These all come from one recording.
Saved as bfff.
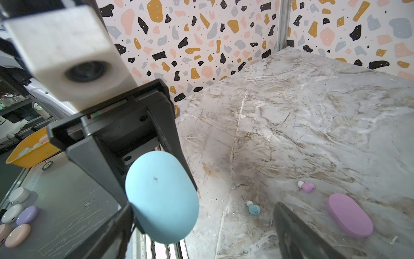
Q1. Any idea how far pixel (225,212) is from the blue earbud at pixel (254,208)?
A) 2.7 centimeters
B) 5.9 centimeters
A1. B) 5.9 centimeters

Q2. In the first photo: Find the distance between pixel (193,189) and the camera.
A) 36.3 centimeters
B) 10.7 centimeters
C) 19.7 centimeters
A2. B) 10.7 centimeters

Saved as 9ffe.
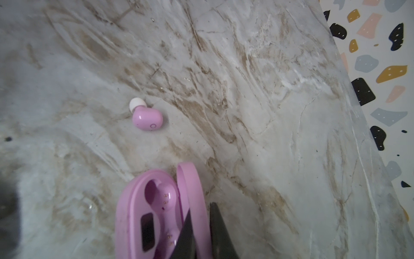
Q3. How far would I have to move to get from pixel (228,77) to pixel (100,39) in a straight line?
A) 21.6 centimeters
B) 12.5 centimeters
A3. B) 12.5 centimeters

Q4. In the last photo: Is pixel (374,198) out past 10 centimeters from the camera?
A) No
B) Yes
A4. B) Yes

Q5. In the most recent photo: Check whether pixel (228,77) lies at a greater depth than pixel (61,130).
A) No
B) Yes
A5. B) Yes

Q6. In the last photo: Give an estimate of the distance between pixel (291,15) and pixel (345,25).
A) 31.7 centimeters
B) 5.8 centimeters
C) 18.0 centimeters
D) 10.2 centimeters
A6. C) 18.0 centimeters

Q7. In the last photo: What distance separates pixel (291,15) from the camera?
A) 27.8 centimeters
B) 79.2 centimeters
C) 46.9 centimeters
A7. A) 27.8 centimeters

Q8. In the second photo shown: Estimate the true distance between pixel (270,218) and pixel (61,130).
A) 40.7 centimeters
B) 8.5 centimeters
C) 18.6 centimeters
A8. C) 18.6 centimeters

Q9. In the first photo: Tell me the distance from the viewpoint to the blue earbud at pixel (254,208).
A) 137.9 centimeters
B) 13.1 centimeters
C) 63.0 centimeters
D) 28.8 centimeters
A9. D) 28.8 centimeters

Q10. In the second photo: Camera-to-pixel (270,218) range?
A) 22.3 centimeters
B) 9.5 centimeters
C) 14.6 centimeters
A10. C) 14.6 centimeters

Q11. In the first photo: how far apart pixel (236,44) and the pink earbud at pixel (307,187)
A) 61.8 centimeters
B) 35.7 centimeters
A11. A) 61.8 centimeters

